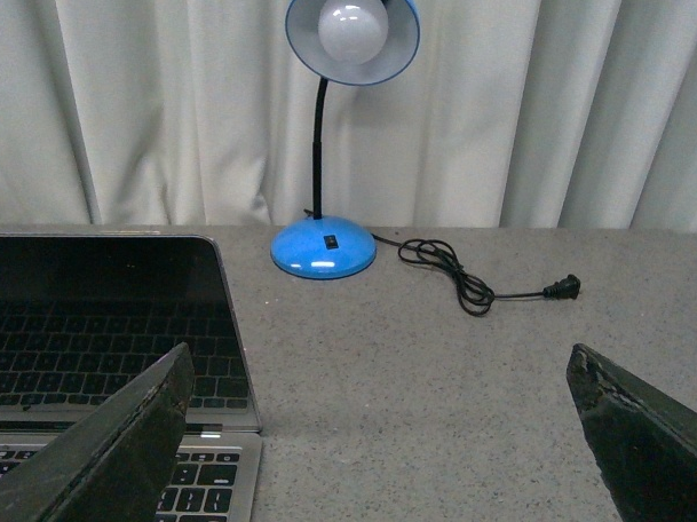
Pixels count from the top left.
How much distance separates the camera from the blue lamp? roughly 368 millimetres
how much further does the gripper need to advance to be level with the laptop roughly 129 millimetres
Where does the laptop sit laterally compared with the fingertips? 149 millimetres to the left
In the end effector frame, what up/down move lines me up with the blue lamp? 46 millimetres up
